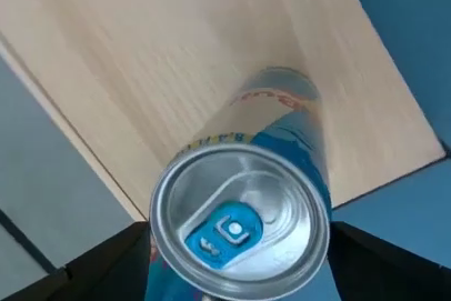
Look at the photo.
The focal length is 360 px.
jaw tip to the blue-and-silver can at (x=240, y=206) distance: 0.016 metres.
